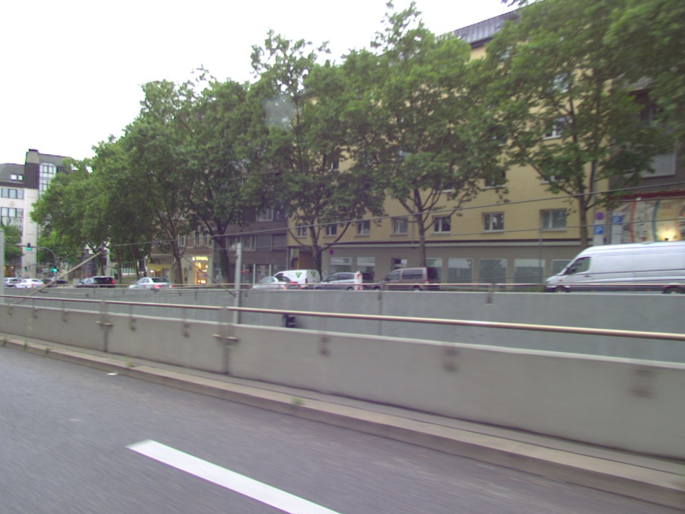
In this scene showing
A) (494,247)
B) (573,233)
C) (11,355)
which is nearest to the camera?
(11,355)

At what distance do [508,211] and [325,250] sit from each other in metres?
13.5

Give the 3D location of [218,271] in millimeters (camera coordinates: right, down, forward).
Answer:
(-14428, 1667, 57668)

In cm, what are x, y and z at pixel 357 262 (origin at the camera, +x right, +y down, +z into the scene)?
(126, 47, 4337)

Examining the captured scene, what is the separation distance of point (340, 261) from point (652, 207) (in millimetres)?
23557

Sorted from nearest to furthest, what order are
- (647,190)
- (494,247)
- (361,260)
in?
(647,190) → (494,247) → (361,260)

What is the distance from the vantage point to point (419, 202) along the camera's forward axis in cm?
3246

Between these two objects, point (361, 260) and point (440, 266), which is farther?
point (361, 260)

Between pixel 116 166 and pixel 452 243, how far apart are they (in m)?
28.9

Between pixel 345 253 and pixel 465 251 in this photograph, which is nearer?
pixel 465 251

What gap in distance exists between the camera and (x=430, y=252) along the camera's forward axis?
3841 cm

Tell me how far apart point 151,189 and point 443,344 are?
39.1 metres

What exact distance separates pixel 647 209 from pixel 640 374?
21.4m

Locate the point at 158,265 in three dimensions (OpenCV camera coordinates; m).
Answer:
(-24.27, 1.14, 65.11)

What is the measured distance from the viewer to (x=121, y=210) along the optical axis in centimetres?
4834

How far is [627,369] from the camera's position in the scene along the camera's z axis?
37.7ft

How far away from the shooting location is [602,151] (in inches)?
897

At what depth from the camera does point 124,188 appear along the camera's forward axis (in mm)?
44750

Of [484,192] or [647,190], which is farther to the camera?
[484,192]

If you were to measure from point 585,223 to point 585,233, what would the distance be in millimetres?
530

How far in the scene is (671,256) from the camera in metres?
21.0

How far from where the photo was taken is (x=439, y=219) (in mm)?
38234

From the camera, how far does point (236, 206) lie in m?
37.8
